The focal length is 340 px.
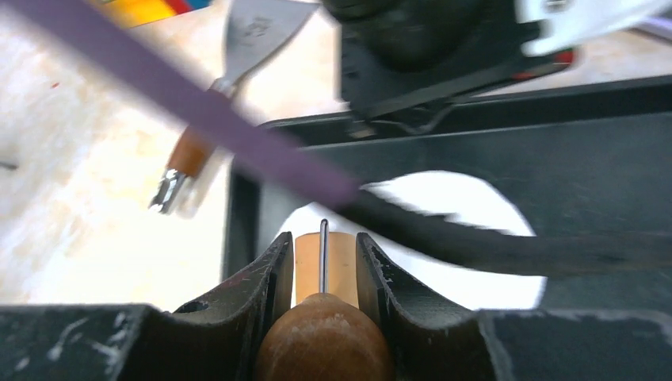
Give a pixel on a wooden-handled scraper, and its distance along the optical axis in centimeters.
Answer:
(238, 48), 31.3 centimeters

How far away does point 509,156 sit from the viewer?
0.238 metres

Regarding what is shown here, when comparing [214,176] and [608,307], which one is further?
[214,176]

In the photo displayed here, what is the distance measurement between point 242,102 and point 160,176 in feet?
0.323

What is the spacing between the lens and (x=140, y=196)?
305mm

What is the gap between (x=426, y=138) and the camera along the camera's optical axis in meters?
0.255

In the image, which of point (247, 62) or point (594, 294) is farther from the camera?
point (247, 62)

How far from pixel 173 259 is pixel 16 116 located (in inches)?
10.68

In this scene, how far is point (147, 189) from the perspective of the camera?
1.001ft

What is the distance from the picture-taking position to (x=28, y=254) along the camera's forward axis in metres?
0.320

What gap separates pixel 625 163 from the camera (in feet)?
0.720

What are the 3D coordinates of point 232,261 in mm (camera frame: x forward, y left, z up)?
(251, 76, -50)

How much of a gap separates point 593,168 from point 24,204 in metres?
0.493

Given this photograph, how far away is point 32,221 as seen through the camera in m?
0.329

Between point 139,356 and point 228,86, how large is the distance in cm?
29.2

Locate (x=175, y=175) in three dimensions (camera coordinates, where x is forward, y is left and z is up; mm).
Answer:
(274, 129, 14)

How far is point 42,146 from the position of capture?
35.0cm

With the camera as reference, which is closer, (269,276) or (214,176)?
(269,276)
